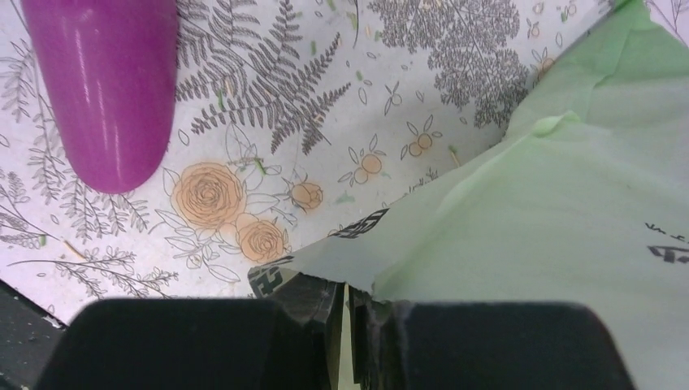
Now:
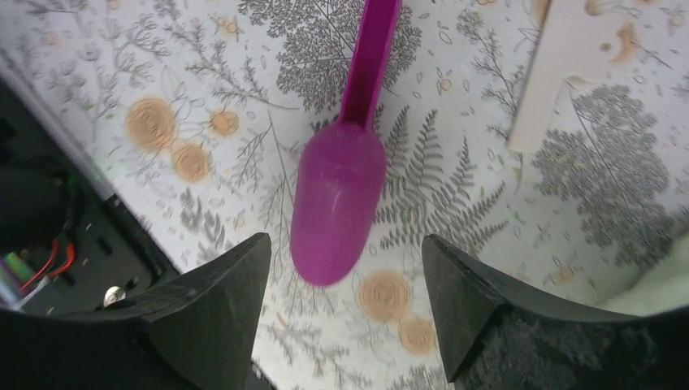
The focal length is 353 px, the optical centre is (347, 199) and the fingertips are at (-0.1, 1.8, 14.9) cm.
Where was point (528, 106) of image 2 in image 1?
out of view
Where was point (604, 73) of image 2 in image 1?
out of view
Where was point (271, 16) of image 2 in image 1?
out of view
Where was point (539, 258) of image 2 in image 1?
[393, 127]
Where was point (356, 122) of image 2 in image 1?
out of view
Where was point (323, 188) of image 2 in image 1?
[55, 29]
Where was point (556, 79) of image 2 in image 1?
out of view
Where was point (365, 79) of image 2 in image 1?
out of view
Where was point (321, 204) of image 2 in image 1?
[62, 61]
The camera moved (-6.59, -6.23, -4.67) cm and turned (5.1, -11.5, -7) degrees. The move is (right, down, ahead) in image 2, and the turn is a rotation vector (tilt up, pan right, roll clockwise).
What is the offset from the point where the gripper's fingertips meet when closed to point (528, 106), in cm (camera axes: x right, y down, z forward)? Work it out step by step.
In image 1: out of view, so can't triangulate
Estimated depth ≈ 23.6 cm
Right of the camera = (x − centre x) × depth / focal length = (528 − 347) × 23.6 / 353 = 12.1 cm
Down from the camera = (y − centre y) × depth / focal length = (106 − 199) × 23.6 / 353 = -6.2 cm
From the fingertips = (right, down, depth) − fingertips = (12.1, -6.2, 23.6) − (-0.1, 1.8, 14.9) = (12.2, -8.0, 8.7) cm
Would closing now pinch that exact spot? no
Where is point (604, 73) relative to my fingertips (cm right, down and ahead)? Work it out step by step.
In image 1: out of view, so can't triangulate
Estimated depth ≈ 22.0 cm
Right of the camera ≈ 16.2 cm
Down from the camera ≈ -8.0 cm
From the fingertips = (right, down, depth) − fingertips = (16.2, -8.0, 22.0) − (-0.1, 1.8, 14.9) = (16.3, -9.8, 7.1) cm
Would closing now pinch that exact spot? no
